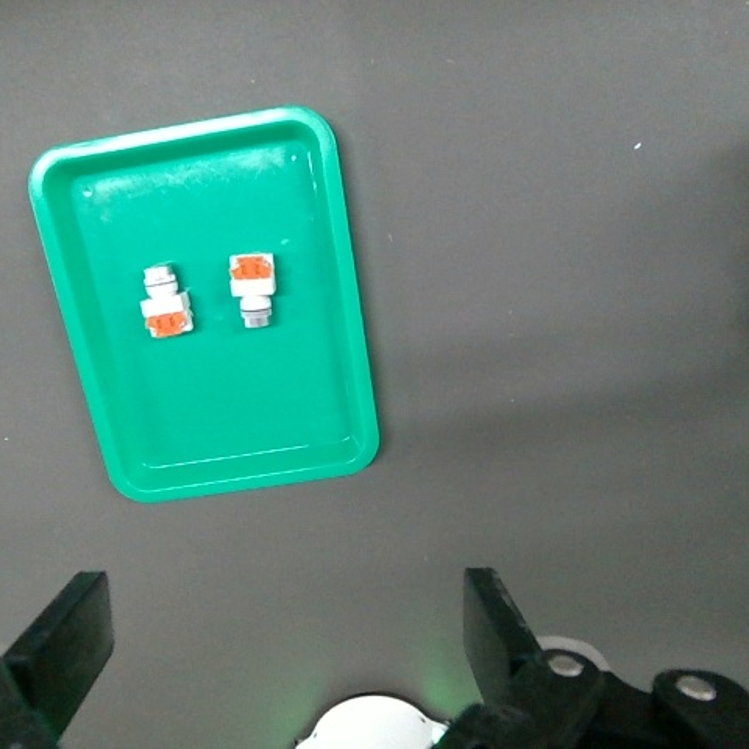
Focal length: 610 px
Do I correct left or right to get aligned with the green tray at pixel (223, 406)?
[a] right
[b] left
b
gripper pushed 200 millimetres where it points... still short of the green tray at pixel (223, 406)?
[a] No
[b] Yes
b
